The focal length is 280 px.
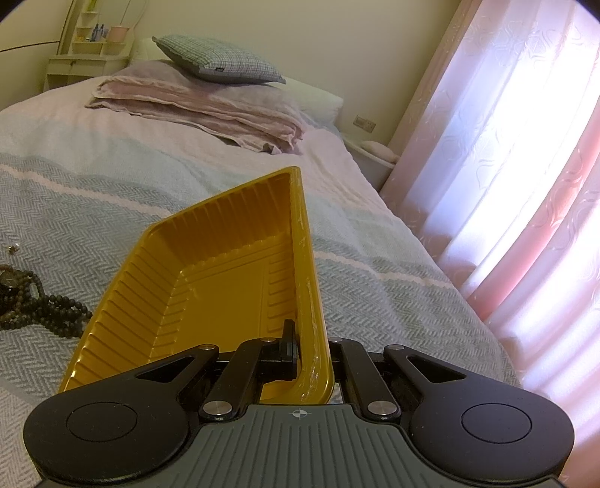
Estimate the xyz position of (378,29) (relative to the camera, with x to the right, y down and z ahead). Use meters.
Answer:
(0.554, -1.602, 1.423)

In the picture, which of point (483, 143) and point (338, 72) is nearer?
point (483, 143)

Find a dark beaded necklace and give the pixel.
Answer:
(41, 308)

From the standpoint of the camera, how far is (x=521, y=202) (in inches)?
33.29

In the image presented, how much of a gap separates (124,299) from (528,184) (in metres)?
1.268

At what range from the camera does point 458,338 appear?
15.30 inches

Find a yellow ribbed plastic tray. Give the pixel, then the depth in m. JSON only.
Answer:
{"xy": [210, 285], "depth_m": 0.250}

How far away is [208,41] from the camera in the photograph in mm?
706

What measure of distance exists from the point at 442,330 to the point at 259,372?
0.401 metres

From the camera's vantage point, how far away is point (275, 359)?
0.288ft

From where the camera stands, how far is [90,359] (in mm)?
148

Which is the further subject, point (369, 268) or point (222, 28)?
point (222, 28)

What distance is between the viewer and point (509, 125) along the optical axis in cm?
91.9

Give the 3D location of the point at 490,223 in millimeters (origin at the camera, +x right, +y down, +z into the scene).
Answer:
(825, -154, 1005)

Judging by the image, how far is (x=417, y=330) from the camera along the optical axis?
14.74 inches

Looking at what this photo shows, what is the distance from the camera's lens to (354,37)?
1.470m

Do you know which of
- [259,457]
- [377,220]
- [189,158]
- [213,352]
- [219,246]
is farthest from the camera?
[377,220]

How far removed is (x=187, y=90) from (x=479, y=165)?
1.275 metres

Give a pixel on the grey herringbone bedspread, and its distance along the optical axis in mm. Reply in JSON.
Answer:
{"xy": [375, 285], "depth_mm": 430}

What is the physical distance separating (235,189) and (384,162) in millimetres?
1606
